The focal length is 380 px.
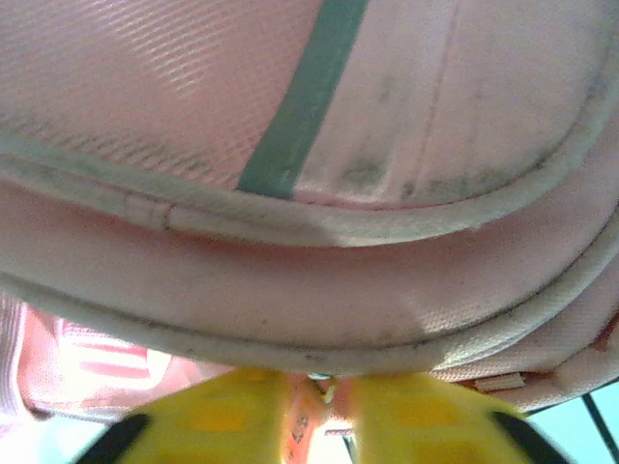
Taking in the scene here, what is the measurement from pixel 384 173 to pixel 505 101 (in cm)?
3.7

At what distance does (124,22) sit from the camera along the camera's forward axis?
0.280 feet

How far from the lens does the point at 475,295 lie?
8.7 cm

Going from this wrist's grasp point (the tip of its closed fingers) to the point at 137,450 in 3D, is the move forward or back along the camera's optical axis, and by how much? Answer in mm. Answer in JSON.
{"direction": "back", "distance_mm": 37}

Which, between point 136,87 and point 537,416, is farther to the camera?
point 537,416

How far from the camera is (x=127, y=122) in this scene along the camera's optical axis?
3.17 inches

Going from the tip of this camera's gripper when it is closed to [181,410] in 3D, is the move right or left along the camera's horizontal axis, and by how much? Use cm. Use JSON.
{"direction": "left", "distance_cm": 2.5}

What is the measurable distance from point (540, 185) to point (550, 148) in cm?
1.0

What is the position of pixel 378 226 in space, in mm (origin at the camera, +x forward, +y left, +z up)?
(80, -14, 2)

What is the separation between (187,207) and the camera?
0.08m

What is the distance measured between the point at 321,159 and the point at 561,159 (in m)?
0.06

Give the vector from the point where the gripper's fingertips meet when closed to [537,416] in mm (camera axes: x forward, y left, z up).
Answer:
(64, -93, -40)

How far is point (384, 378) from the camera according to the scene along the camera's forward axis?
0.08 metres

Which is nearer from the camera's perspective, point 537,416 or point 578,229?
point 578,229

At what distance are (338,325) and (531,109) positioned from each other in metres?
0.07

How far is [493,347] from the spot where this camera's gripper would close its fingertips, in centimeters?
4.5

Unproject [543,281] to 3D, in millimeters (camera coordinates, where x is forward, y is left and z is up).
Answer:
(90, -56, -11)

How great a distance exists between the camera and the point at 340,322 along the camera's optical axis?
0.278ft

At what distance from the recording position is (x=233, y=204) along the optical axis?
0.08 meters

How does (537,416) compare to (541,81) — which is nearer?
(541,81)

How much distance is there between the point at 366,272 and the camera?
0.09 metres

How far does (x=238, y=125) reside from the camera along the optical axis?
0.268ft

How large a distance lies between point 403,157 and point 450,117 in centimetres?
1.6

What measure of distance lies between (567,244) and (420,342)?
0.143 ft

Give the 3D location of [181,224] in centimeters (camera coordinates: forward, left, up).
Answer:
(7.9, 2.7, 0.2)
